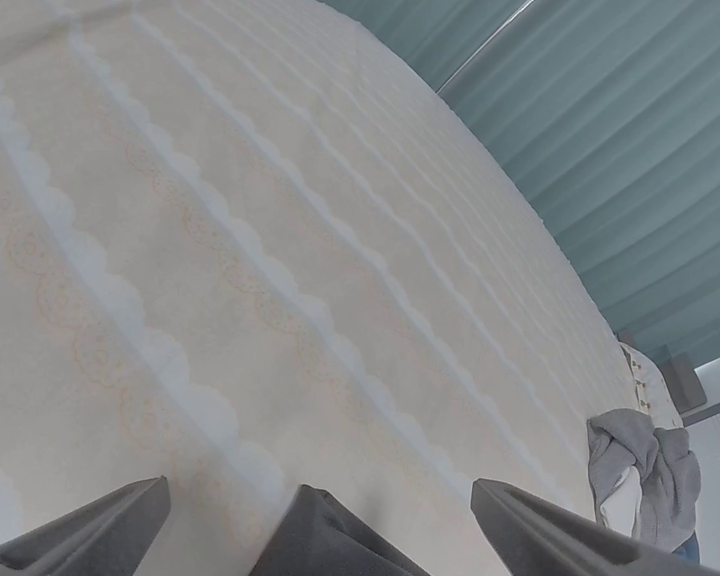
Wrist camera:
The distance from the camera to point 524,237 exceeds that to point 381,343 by 465 millimeters.
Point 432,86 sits 1327 millimeters from the camera.
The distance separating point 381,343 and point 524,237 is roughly 585 millimeters.
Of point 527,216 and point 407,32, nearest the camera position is point 527,216.
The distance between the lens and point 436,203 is 388 millimeters.
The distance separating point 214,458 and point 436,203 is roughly 357 millimeters.
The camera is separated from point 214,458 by 104 millimeters.
